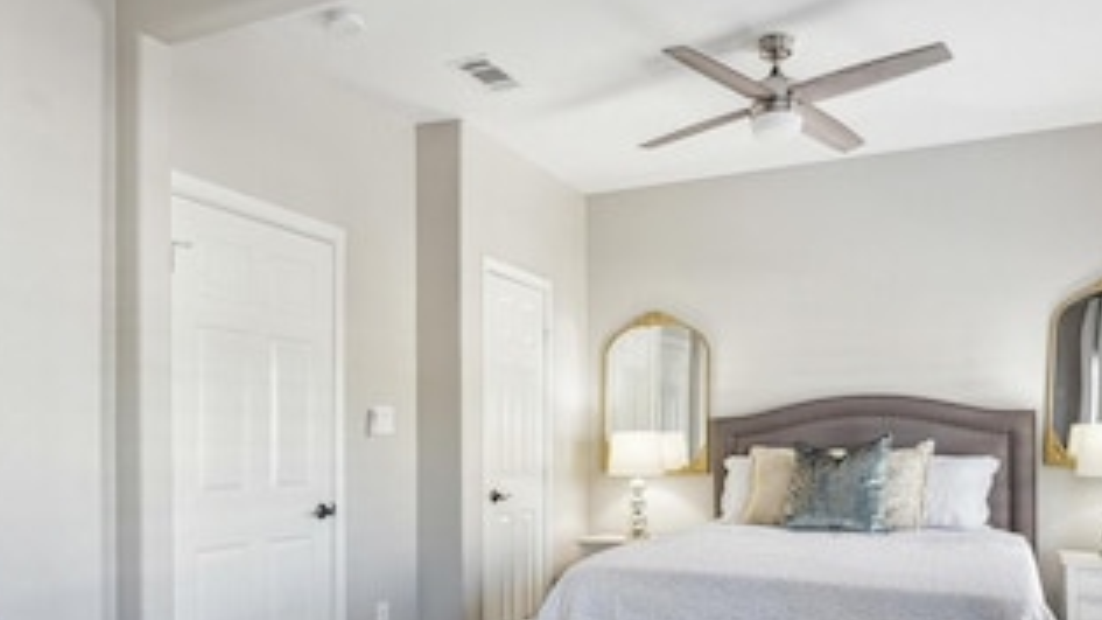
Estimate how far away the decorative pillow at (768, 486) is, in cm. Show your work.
Edge pixels: (774, 447), (764, 525)
Physical span ≈ 40.3 cm
Apparent span = √((774 - 764)² + (525 - 447)²) = 79 px
Focal length ≈ 910 px
Distance = focal length · physical span / apparent span = 910 · 40.3 / 79 = 464.2 cm
